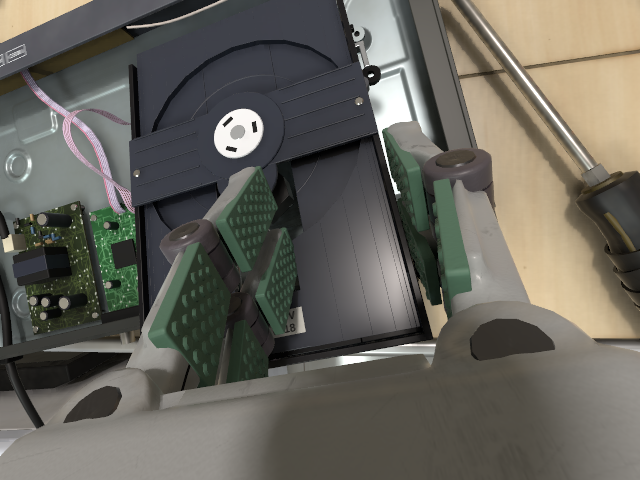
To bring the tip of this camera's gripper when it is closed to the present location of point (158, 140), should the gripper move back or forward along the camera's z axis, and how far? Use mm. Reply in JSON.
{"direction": "forward", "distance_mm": 52}

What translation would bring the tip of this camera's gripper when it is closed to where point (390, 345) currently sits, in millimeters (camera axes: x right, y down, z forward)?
(22, 49, 3)

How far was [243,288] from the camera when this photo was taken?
120 millimetres

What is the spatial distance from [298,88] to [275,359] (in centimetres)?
13.0

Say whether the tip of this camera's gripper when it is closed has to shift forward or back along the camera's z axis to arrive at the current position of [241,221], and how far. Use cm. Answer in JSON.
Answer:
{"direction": "back", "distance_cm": 2.3}

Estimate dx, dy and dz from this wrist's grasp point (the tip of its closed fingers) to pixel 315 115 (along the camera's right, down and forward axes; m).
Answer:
(-0.008, -0.053, 0.031)

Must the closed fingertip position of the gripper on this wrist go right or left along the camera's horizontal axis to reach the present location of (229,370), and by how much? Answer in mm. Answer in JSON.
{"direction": "left", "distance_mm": 30}

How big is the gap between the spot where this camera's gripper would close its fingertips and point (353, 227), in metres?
0.022

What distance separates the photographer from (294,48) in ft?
0.598

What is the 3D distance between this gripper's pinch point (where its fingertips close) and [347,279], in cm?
2.9

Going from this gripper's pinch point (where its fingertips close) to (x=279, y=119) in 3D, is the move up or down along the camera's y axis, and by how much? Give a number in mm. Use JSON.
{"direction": "up", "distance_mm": 52}

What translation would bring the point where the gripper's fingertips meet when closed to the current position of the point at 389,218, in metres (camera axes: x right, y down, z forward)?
(0.024, -0.003, 0.017)

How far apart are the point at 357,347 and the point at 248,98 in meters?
0.132

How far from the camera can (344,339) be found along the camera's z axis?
14.0 centimetres

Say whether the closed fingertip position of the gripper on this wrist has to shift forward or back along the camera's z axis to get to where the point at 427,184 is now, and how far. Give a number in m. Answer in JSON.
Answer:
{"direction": "back", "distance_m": 0.046}

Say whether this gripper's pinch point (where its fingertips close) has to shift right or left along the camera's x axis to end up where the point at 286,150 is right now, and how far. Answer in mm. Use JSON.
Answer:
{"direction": "left", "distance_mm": 22}

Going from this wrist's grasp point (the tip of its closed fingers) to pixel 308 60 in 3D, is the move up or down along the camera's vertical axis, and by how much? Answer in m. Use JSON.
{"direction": "up", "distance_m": 0.089}

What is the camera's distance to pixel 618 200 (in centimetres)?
15.7

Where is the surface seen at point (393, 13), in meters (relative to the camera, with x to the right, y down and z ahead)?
(0.045, -0.138, 0.203)

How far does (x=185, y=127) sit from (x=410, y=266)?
136 millimetres
